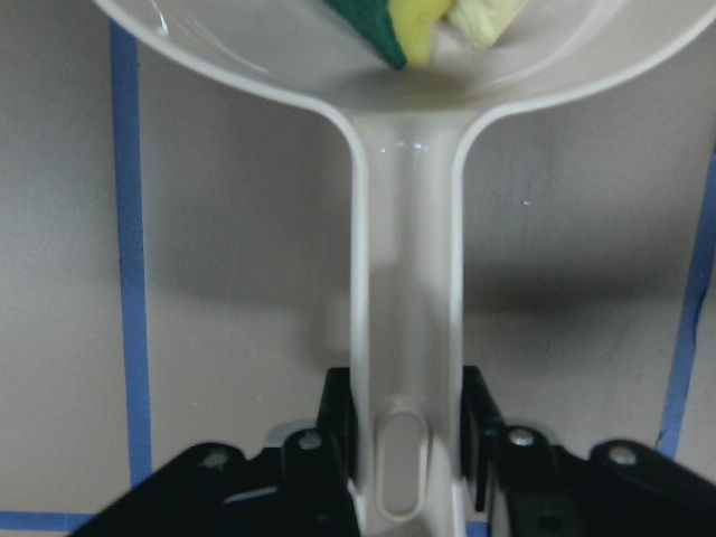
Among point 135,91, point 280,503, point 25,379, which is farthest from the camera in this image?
point 25,379

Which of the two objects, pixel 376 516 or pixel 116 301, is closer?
pixel 376 516

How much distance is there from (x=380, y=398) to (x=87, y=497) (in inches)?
6.38

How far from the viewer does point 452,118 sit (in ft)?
0.48

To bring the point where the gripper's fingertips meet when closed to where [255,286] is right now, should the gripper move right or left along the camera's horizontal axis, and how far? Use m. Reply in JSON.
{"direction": "left", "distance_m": 0.057}

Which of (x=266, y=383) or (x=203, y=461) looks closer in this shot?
(x=203, y=461)

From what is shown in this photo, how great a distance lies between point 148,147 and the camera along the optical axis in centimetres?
20.3

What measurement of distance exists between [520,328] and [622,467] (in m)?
0.13

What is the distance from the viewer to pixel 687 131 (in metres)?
0.21

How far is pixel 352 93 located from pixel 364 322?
0.09m

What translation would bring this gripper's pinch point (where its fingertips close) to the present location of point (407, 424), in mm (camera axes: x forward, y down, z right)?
(0, 9, 1)

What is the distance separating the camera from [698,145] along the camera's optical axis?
211 mm

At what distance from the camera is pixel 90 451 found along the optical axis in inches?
8.94

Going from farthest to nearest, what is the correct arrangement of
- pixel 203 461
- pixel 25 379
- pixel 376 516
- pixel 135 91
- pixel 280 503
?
pixel 25 379
pixel 135 91
pixel 376 516
pixel 203 461
pixel 280 503

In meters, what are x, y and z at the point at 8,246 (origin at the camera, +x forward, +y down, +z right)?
(0.208, -0.008, -0.143)

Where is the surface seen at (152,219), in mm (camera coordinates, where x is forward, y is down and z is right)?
(208, -19, -86)

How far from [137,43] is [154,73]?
0.040ft

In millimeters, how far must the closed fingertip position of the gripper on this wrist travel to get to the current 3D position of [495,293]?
79

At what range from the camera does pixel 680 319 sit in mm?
226

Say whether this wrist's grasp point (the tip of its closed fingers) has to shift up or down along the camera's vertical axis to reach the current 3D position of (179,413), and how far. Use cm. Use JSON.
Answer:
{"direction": "down", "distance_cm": 2.4}

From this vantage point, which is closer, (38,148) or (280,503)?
(280,503)

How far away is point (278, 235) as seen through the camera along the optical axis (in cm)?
21.2

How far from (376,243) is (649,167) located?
13.1cm

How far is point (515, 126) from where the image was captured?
207mm

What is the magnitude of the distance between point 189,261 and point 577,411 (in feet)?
0.59

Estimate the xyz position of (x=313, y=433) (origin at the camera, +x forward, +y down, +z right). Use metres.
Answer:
(0.111, 0.035, -0.011)

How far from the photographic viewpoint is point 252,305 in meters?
0.22
